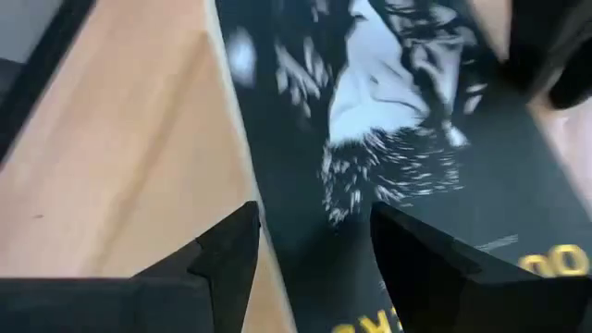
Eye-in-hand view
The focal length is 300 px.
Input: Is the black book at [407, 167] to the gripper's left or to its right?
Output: Right
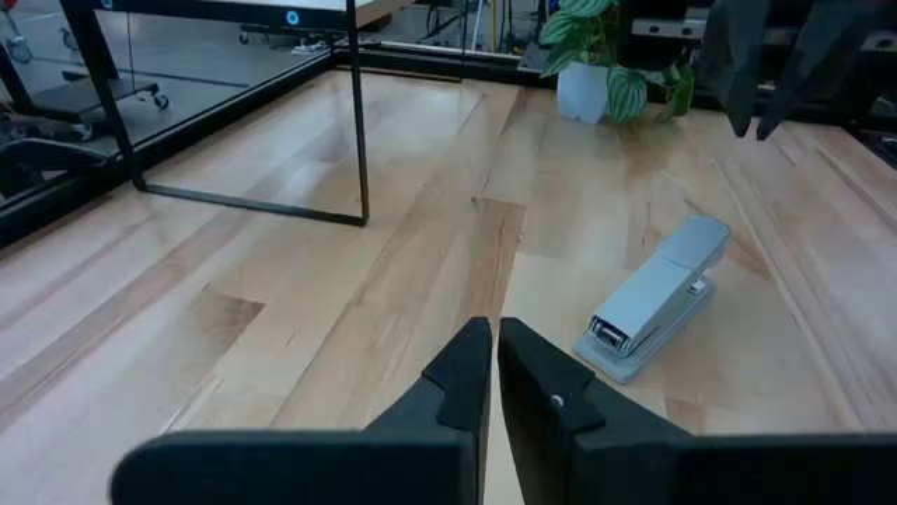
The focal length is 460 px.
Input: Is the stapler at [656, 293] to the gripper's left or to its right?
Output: Right
